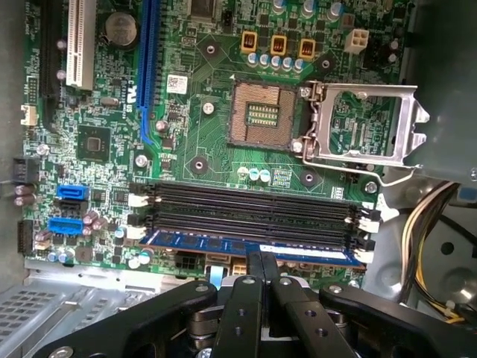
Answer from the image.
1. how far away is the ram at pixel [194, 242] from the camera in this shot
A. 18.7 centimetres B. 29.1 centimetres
A
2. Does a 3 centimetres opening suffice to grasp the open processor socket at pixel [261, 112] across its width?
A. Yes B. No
B
